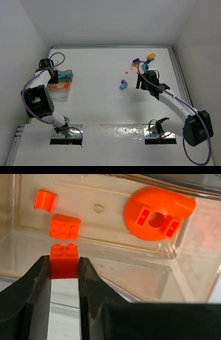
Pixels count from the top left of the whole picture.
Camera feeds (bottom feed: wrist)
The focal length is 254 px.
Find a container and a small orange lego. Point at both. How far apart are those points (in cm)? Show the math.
Container: pixel (105, 259), depth ≈ 23.3 cm
Small orange lego: pixel (64, 253), depth ≈ 14.4 cm
Gap in the image plane ≈ 3.6 cm
Depth gap = 23.3 - 14.4 = 8.9 cm
Straight-line distance = √(gap in the image plane² + depth gap²) = √(3.6² + 8.9²) = 9.6 cm
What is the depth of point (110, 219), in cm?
21.7
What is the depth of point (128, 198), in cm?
20.7
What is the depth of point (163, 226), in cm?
19.6
